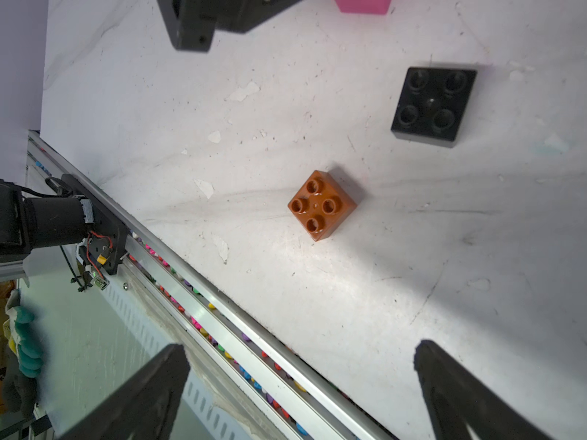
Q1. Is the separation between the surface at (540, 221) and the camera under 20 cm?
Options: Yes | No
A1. Yes

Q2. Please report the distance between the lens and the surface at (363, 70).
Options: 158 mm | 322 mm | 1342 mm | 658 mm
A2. 158 mm

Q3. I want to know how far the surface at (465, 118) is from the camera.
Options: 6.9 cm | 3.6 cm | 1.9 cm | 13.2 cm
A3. 13.2 cm

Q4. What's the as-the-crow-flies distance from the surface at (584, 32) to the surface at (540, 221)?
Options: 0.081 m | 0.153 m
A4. 0.081 m

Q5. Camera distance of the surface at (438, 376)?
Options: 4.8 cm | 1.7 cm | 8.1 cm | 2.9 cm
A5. 8.1 cm

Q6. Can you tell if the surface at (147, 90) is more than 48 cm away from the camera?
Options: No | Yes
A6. No

